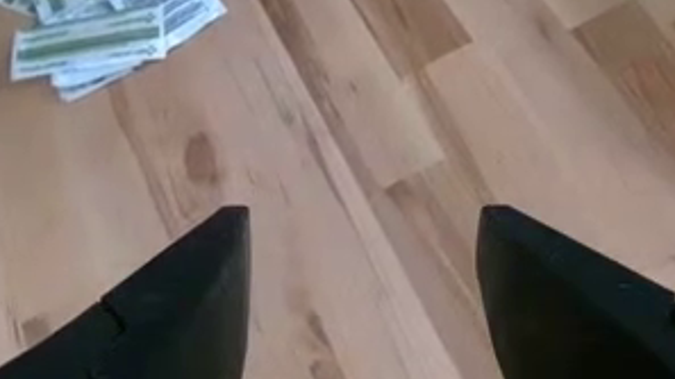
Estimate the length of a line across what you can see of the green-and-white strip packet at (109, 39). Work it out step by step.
Actual size ≈ 9.0 cm
Endpoints: (13, 54), (164, 32)
Apparent size = sqrt((164 - 13)^2 + (54 - 32)^2) = 153 px
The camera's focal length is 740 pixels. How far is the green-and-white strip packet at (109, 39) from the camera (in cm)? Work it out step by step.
Depth = focal length * actual size / apparent size = 740 * 9.0 / 153 = 43.5 cm
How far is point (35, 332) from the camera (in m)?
0.352
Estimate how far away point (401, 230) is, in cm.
34.3
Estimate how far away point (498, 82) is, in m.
0.368
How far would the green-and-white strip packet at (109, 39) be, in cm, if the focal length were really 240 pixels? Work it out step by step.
Depth = focal length * actual size / apparent size = 240 * 9.0 / 153 = 14.1 cm
